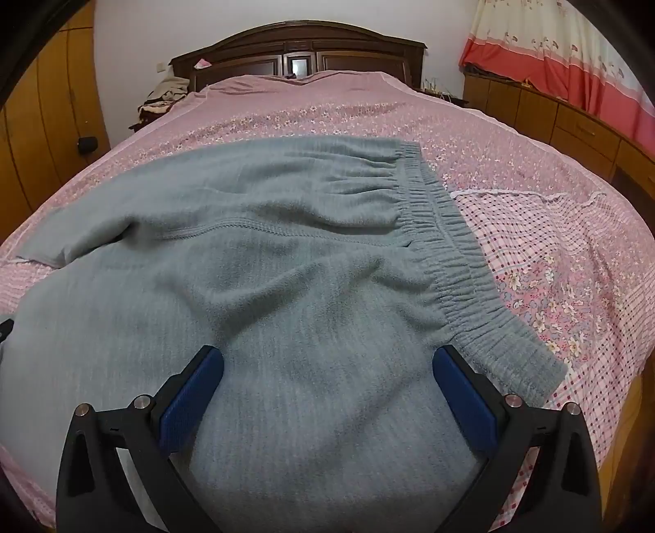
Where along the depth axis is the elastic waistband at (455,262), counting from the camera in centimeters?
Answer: 13.0
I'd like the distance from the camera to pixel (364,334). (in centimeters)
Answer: 10.5
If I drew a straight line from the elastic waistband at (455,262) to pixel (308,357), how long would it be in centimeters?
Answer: 9.5
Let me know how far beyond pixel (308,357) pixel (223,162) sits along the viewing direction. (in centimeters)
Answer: 13.1
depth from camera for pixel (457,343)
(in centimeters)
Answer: 10.0
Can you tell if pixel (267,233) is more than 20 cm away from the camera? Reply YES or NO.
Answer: NO
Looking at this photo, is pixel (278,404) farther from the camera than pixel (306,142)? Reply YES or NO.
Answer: NO
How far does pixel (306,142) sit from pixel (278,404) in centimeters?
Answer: 24.4
